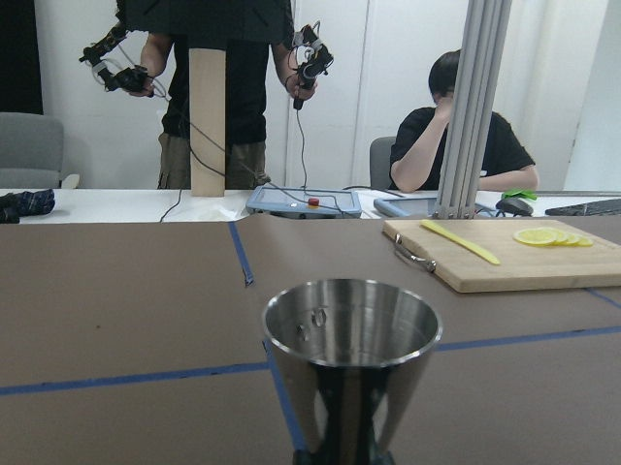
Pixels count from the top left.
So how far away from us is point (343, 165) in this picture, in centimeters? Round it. 277 cm
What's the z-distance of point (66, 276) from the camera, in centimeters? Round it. 49 cm
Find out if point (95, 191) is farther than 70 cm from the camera yep
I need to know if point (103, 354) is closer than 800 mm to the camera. yep
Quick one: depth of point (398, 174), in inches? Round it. 60 in
